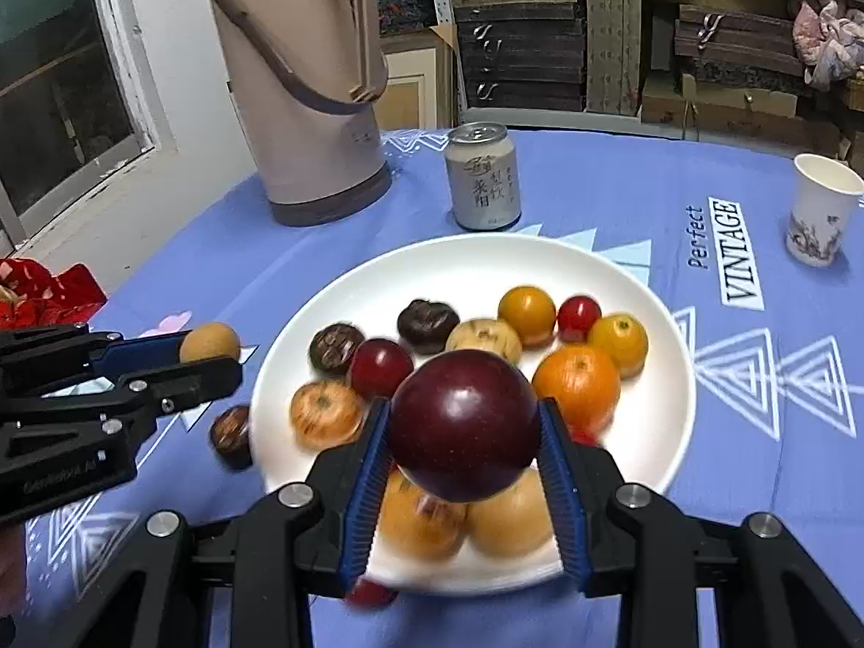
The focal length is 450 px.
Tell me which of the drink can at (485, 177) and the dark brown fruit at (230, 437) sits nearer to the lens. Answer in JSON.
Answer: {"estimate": "dark brown fruit"}
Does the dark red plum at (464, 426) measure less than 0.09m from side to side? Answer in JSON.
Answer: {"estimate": true}
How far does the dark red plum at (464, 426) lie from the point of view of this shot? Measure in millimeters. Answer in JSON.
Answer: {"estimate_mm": 101}
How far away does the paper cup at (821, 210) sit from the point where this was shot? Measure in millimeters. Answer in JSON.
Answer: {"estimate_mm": 280}
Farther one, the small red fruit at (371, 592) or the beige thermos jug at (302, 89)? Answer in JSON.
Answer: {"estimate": "beige thermos jug"}
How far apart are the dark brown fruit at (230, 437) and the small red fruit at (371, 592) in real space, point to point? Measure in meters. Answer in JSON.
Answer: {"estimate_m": 0.137}
